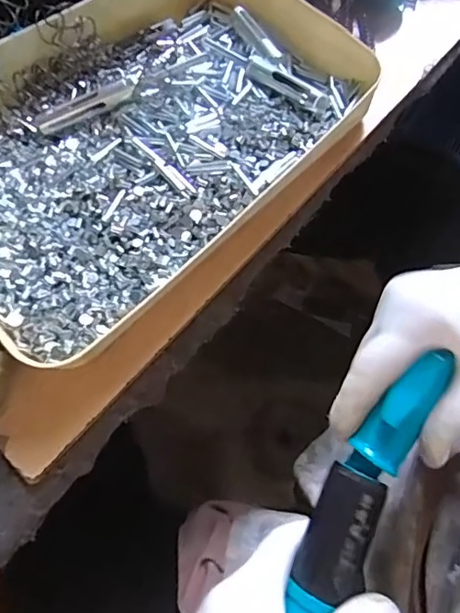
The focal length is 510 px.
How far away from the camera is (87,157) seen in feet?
1.208

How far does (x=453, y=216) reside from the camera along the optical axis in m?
0.622

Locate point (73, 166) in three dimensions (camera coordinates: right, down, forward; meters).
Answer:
(-0.108, -0.100, 0.363)

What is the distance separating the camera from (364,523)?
28.0 cm

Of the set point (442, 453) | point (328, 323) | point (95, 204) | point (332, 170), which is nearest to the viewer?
point (442, 453)

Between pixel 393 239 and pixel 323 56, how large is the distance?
0.322m

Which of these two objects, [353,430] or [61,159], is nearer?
[353,430]

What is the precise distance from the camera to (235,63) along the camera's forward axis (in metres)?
0.405

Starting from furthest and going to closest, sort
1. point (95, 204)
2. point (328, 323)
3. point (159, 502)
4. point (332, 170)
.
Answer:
point (328, 323)
point (159, 502)
point (332, 170)
point (95, 204)

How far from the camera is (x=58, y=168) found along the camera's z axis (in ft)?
1.196

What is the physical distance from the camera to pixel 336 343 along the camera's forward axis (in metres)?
0.919

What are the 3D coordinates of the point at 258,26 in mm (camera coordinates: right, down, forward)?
(24, -240, 408)

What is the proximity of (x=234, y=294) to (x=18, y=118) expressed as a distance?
211 millimetres

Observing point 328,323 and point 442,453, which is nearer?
point 442,453

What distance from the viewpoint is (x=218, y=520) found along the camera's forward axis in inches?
19.58

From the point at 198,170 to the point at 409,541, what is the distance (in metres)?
0.294

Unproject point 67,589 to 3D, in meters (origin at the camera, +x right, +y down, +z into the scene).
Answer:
(-0.124, 0.216, 0.464)

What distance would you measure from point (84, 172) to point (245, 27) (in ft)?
0.635

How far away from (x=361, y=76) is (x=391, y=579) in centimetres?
37.2

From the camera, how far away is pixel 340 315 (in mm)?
945

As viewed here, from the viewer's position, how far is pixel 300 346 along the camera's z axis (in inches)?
35.82

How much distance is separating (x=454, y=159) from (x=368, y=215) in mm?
131

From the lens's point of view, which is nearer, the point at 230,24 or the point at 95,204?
the point at 95,204
